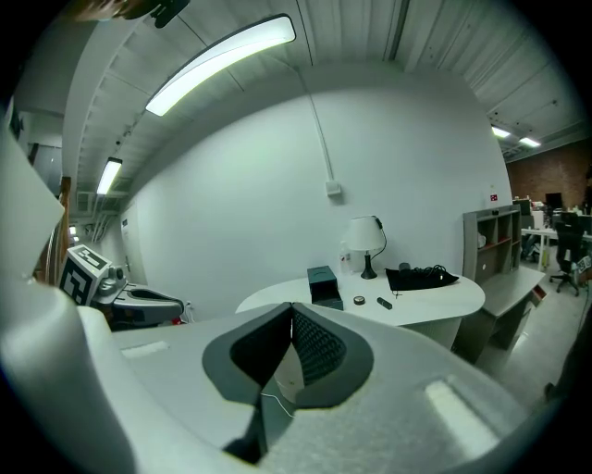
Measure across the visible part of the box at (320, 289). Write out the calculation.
True span ≈ 14.3 cm
Endpoints: (310, 292), (337, 286)
Apparent span = √((337 - 310)² + (292 - 286)²) = 28 px
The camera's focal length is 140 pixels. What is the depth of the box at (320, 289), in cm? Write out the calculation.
Depth = focal length · true span / apparent span = 140 · 14.3 / 28 = 71.5 cm
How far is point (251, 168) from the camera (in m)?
1.016
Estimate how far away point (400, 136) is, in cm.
72.8
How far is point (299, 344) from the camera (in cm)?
8.5
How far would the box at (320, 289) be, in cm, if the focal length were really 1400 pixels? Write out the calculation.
Depth = focal length · true span / apparent span = 1400 · 14.3 / 28 = 715.0 cm
